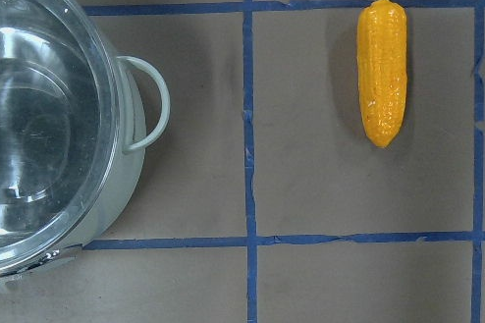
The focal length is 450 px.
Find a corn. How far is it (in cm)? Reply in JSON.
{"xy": [382, 74], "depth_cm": 42.7}
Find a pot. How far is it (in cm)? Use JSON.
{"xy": [124, 181], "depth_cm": 37.9}
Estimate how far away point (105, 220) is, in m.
0.393
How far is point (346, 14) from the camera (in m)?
0.457
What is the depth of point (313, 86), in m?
0.463
